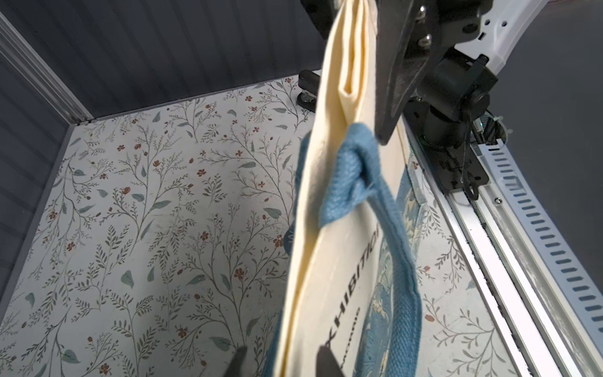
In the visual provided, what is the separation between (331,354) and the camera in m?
0.09

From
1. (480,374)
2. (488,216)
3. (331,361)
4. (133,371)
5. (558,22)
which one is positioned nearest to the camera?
(331,361)

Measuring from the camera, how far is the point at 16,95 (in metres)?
0.56

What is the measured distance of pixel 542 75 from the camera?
57.4 cm

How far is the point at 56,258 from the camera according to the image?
471mm

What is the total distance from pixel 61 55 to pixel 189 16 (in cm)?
29.7

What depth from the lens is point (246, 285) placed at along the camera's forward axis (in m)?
0.42

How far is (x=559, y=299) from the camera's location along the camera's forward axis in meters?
0.37

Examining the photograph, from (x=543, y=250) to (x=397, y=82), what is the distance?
0.38 metres

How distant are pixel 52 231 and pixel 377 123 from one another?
621 millimetres

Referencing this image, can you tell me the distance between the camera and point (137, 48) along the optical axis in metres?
0.62

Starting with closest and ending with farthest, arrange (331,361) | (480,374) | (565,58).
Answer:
(331,361) < (480,374) < (565,58)

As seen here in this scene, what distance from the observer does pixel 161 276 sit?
437 mm

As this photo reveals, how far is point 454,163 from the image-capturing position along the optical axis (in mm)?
474

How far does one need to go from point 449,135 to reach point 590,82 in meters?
0.31

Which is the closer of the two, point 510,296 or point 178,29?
point 510,296

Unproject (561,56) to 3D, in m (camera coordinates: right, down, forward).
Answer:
(0.493, -0.234, 0.594)

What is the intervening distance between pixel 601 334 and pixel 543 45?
517 millimetres

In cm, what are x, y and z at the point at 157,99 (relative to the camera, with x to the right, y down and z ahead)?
(-36.9, -21.3, 72.1)

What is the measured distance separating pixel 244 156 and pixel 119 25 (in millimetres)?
369

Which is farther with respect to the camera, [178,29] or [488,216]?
[178,29]

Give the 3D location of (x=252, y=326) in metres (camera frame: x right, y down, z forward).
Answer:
(-0.068, 0.177, 0.386)

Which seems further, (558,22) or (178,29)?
(558,22)
